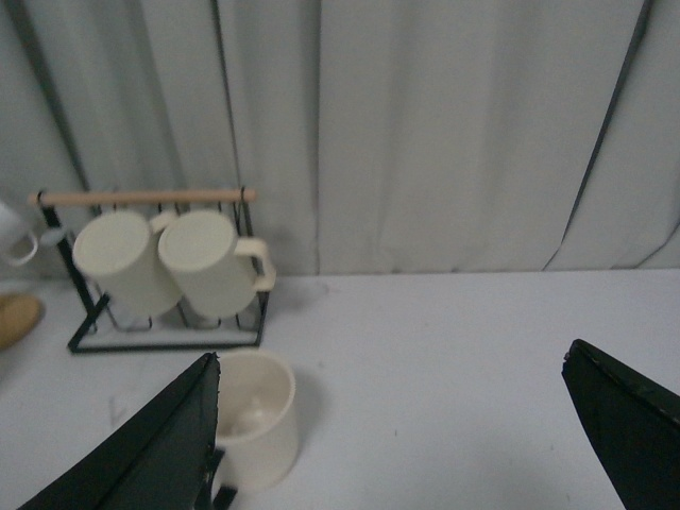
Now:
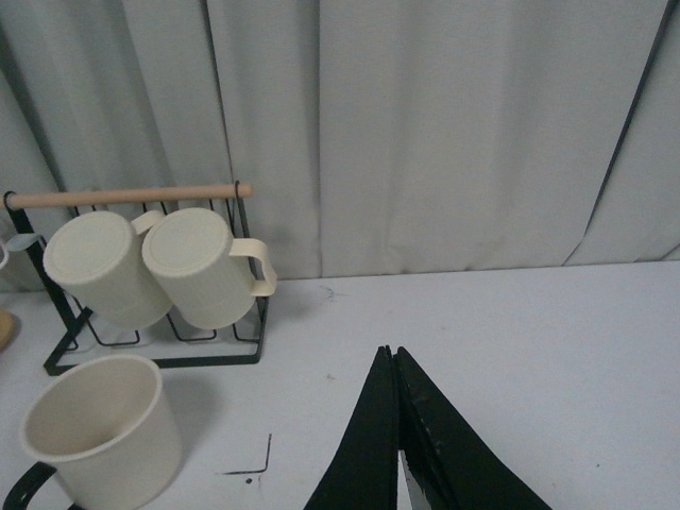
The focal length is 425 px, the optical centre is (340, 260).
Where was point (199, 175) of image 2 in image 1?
[209, 179]
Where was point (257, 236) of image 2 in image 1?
[260, 235]
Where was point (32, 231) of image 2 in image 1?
[59, 224]
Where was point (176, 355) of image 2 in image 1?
[184, 341]
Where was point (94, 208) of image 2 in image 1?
[115, 207]
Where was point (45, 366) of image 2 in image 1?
[68, 346]
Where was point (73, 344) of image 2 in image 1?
[93, 328]
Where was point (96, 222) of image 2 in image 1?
[118, 221]
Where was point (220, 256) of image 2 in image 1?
[226, 254]
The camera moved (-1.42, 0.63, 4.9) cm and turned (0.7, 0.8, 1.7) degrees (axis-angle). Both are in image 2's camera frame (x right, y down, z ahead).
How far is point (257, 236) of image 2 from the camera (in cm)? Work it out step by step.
Match in image 1: (260, 235)
Lens distortion: small
Corrected for the turn = (260, 235) rotated by (-0.7, -0.8, -1.7) degrees = (253, 243)
Shift in y = 243 - 236 = 7 px, too small to triangulate
Estimated depth ~ 52.6 cm
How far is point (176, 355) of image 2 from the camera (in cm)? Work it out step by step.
Match in image 1: (184, 341)
Lens distortion: small
Corrected for the turn = (184, 341) rotated by (-0.7, -0.8, -1.7) degrees = (179, 352)
Shift in x = 179 - 176 = 3 px, too small to triangulate
Estimated depth ~ 46.2 cm
